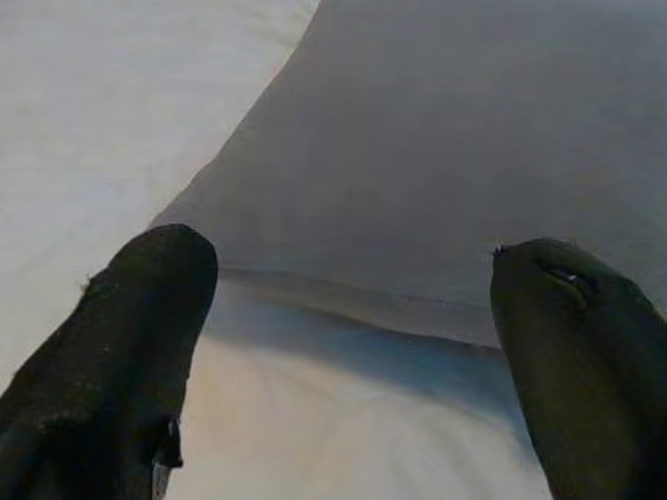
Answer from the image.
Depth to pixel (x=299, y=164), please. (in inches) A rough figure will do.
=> 9 inches
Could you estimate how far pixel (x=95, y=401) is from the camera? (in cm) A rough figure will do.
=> 6 centimetres
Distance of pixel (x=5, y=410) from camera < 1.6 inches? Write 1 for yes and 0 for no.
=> 0
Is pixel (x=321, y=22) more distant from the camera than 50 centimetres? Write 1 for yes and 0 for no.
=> 0
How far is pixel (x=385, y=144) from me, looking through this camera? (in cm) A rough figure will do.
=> 21 centimetres
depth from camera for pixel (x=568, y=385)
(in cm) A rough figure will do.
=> 8 centimetres
